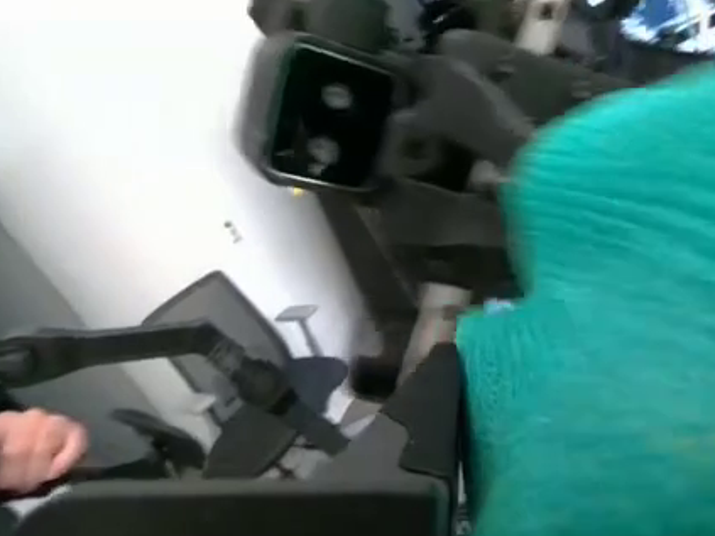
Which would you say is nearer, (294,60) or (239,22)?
(294,60)

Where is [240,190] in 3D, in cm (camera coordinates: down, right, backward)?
(-41.8, -61.6, -301.7)

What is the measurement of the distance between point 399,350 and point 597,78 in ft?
0.35

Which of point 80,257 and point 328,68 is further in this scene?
point 80,257

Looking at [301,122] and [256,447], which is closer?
[301,122]

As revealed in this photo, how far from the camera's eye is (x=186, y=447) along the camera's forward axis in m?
1.68

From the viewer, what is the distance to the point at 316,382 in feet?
7.81

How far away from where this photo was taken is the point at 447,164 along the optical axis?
0.16 meters

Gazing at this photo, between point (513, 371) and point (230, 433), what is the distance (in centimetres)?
217.7

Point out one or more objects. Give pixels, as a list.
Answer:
- green cloth (707,306)

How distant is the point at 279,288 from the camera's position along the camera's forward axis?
303.2 centimetres

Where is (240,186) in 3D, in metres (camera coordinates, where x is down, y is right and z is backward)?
(-0.437, -0.617, -3.022)

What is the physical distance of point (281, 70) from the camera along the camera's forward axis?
0.534 feet

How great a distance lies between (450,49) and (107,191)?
3.02 m

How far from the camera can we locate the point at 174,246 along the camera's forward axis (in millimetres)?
2840

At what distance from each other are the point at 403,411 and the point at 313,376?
243.8cm

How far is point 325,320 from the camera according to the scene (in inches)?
124.69

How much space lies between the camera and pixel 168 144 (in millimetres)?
2815
